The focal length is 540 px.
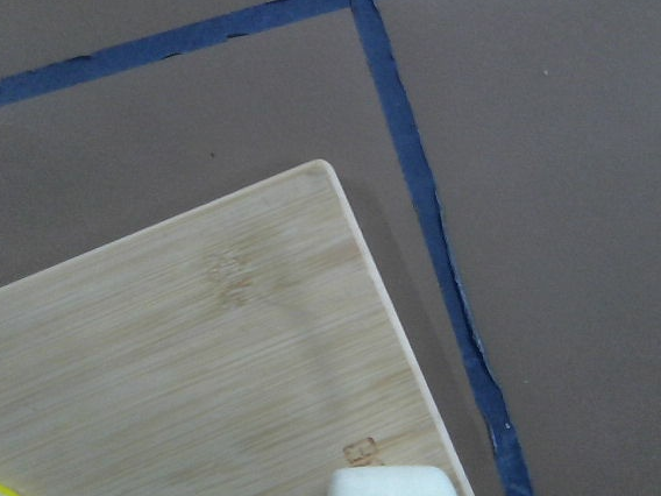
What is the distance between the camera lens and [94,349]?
0.167 meters

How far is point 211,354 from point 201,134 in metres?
0.076

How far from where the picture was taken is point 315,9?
195 millimetres

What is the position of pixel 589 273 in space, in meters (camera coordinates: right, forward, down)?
(0.088, 0.184, 0.009)

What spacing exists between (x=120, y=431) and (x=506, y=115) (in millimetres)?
164

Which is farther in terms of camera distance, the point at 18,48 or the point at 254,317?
the point at 18,48

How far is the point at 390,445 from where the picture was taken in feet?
0.540

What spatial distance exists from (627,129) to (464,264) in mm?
75

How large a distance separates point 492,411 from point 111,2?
0.195 metres

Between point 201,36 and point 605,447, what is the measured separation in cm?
19.7

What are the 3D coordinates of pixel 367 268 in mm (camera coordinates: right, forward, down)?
(12, 170, 6)

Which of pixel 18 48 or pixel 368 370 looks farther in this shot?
pixel 18 48

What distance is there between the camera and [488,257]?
18.5 centimetres

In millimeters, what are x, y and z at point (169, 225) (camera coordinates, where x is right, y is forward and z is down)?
(-51, 172, -7)

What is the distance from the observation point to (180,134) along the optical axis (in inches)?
7.44

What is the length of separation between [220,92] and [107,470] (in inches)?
5.08

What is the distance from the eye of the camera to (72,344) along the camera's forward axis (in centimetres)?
16.7

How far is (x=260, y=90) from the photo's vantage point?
0.627ft

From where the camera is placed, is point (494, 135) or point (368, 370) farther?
point (494, 135)

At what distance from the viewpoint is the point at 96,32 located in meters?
0.193

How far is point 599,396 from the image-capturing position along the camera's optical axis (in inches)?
7.07
